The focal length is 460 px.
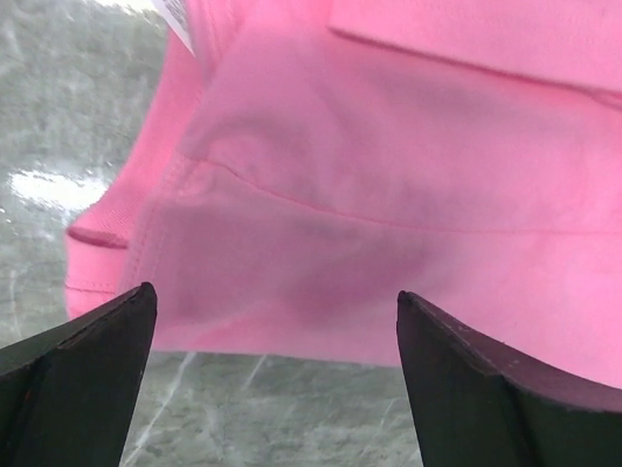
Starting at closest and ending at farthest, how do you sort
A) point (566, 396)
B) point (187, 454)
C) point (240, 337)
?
point (566, 396) < point (240, 337) < point (187, 454)

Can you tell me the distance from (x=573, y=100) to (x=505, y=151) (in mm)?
31

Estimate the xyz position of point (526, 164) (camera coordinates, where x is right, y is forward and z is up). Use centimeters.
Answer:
(8.4, 18.2, 2.7)

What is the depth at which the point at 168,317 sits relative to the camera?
176 mm

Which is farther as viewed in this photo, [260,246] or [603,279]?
[603,279]

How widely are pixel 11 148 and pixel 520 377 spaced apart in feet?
0.571

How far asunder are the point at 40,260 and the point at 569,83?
212 mm

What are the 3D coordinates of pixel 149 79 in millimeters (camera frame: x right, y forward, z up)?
(-57, 160, 55)

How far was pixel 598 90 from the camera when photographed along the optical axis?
0.176 metres

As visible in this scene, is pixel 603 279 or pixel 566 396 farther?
pixel 603 279

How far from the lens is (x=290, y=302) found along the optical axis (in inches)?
7.44

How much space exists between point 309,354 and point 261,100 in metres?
0.112

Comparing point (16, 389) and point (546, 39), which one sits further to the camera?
point (546, 39)

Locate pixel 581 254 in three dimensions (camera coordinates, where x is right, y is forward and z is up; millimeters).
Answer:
(118, 203, -9)

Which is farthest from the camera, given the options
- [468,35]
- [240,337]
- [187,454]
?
[187,454]

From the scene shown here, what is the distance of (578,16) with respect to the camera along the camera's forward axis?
0.165 meters

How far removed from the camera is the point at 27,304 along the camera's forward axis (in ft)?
0.591

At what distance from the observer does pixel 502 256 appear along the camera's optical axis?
0.196 meters

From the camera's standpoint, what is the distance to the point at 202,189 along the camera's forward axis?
16.0 centimetres

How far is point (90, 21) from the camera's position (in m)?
0.151

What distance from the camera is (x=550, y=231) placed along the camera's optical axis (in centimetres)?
19.6

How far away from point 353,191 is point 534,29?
0.275ft

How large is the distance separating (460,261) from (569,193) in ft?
0.169
